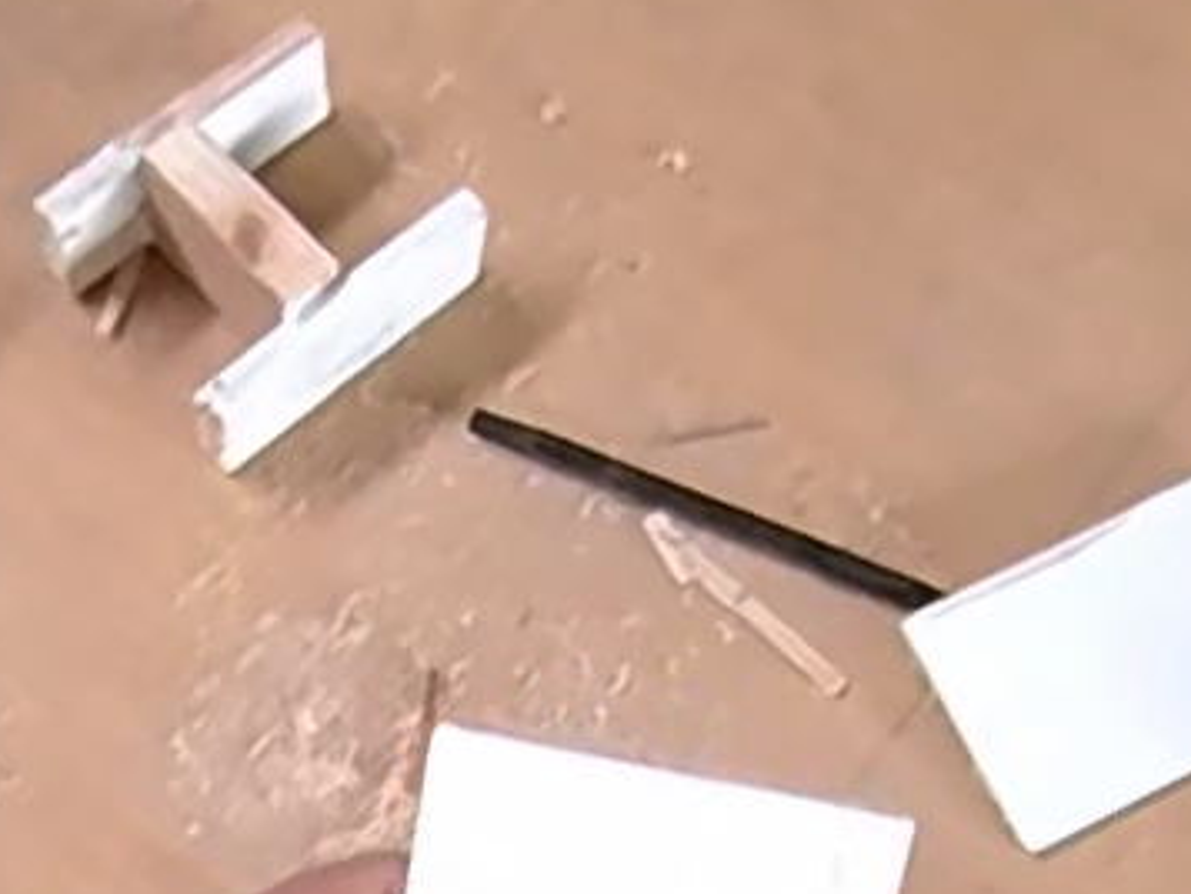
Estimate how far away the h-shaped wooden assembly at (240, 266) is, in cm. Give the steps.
Edge pixels: (203, 439), (489, 211)
Actual size ≈ 9.2 cm
Apparent size = √((489 − 203)² + (439 − 211)²) = 366 px
Focal length ≈ 2000 px
Distance = focal length × actual size ÷ apparent size = 2000 × 9.2 ÷ 366 = 50.3 cm
